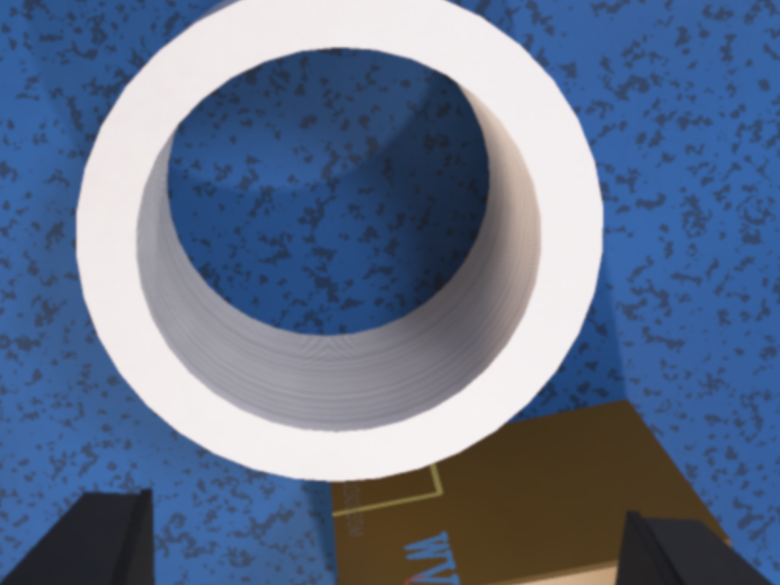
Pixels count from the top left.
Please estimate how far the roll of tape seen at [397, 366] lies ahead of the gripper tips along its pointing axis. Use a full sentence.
Counting only the direction the gripper points, the roll of tape is ahead of the jaw tips by 100 millimeters.
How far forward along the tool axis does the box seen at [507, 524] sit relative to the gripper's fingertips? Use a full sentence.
The box seen at [507, 524] lies ahead of the gripper tips, along the gripper axis, by 83 millimeters.
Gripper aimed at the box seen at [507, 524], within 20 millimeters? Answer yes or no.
no
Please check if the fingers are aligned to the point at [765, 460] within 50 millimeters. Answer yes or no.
no
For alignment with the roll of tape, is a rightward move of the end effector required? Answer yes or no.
yes
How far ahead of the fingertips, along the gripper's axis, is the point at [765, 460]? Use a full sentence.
The point at [765, 460] lies ahead of the gripper tips, along the gripper axis, by 127 millimeters.
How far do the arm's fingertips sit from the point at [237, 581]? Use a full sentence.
From the end effector fingertips to the point at [237, 581] it is 160 millimeters.
